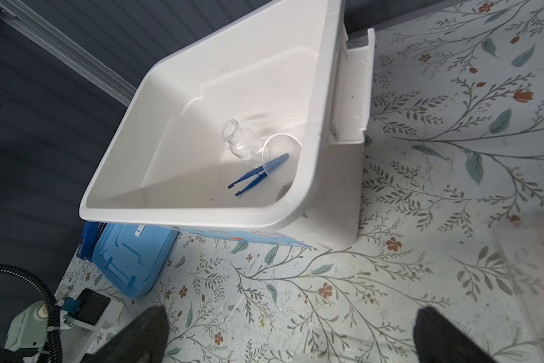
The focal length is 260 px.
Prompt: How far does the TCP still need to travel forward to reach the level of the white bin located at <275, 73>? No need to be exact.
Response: 31 cm

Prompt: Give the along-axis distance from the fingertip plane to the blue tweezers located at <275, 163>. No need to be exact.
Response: 31 cm

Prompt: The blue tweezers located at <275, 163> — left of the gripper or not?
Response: yes

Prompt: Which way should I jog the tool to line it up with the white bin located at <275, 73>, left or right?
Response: left

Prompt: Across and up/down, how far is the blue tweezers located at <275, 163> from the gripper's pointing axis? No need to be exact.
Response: left 2 cm; down 8 cm

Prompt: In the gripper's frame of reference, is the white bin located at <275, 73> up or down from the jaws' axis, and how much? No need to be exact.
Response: up 5 cm

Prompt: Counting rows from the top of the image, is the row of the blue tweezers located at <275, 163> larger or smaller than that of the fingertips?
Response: smaller

